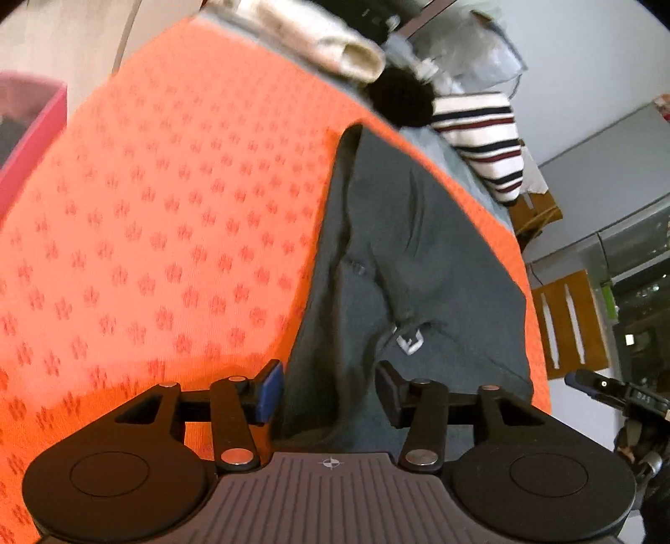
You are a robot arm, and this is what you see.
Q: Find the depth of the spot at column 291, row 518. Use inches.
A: 1.7 inches
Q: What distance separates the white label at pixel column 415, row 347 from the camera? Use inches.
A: 9.6 inches
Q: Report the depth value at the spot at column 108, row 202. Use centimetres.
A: 14.5 centimetres
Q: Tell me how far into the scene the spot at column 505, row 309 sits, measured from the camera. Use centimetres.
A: 38.7 centimetres
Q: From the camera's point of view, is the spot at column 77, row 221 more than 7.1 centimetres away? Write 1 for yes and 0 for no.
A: 1
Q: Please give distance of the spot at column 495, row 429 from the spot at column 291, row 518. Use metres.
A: 0.054 metres
